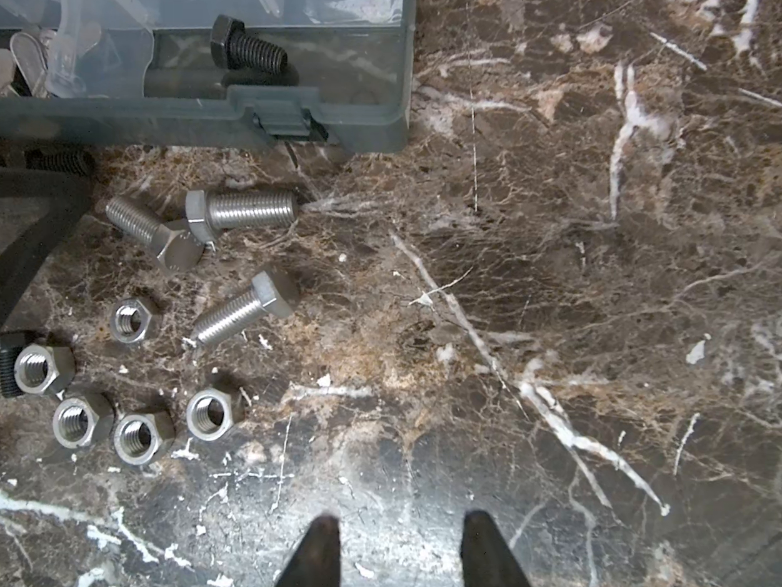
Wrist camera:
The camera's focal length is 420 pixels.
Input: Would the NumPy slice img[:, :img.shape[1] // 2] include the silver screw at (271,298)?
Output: Yes
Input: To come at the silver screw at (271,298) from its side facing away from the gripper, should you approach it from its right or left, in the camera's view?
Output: Left
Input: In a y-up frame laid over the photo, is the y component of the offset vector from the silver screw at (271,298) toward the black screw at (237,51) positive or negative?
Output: Positive
